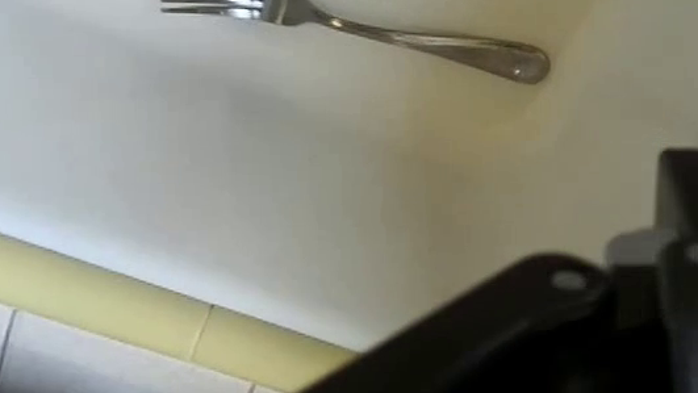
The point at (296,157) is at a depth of 54.1 centimeters.
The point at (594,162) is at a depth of 54.8 centimeters.
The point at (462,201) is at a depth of 55.4 centimeters.
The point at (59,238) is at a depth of 47.1 centimeters.
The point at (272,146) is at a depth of 54.0 centimeters.
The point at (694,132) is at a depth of 53.7 centimeters.
